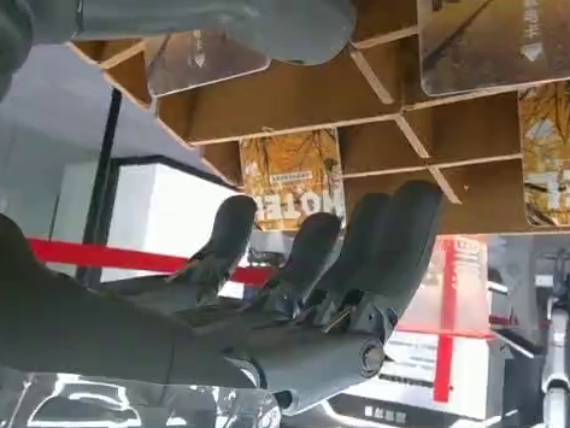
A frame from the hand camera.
1. is point [486, 211] closer than 33 centimetres to the camera
Return a boolean.
True
2. Give the depth of point [565, 410] relative to the camera. Measure in centimeters.
Depth: 187.6 centimetres.
3. Checking: how far is point [144, 262] from my camera right now (centimeters)?
Approximately 154.2 centimetres.
4. Who's closer to the camera, point [534, 176] or point [281, 123]?
Point [534, 176], I think.
5. What is the depth value of point [474, 52] (centimeters)?
Looks like 11.9 centimetres.
6. Range to point [400, 69] (centimeters)?
16.1 centimetres, roughly.
